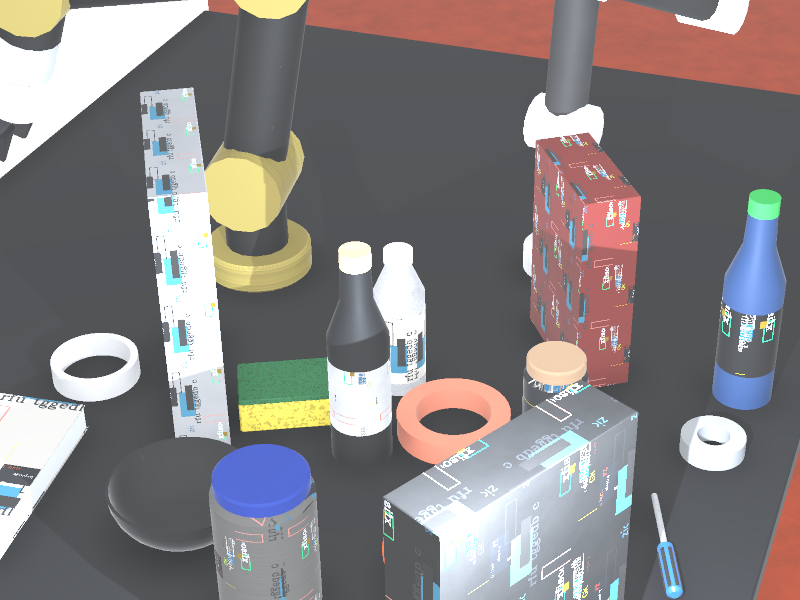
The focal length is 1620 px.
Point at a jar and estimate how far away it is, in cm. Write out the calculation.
Position in the image: (265, 525)
Endpoints: (212, 526), (317, 520)
Span in pixels = √((317 - 212)² + (526 - 520)²) = 105 px
Physical span ≈ 8.7 cm
Depth = focal length · physical span / span in pixels = 1620 · 8.7 / 105 = 134.2 cm
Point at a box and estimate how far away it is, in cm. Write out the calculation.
Position in the image: (184, 263)
Endpoints: (167, 90), (200, 436)
Span in pixels = √((200 - 167)² + (436 - 90)²) = 348 px
Physical span ≈ 34.6 cm
Depth = focal length · physical span / span in pixels = 1620 · 34.6 / 348 = 161.1 cm
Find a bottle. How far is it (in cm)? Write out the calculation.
Position in the image: (751, 310)
Endpoints: (722, 295), (783, 302)
Span in pixels = √((783 - 722)² + (302 - 295)²) = 61 px
Physical span ≈ 6.0 cm
Depth = focal length · physical span / span in pixels = 1620 · 6.0 / 61 = 159.3 cm
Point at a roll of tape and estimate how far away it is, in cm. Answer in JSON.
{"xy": [446, 398], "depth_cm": 164.8}
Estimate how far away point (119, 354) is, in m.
1.738
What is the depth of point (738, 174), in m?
2.060
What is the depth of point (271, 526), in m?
1.315
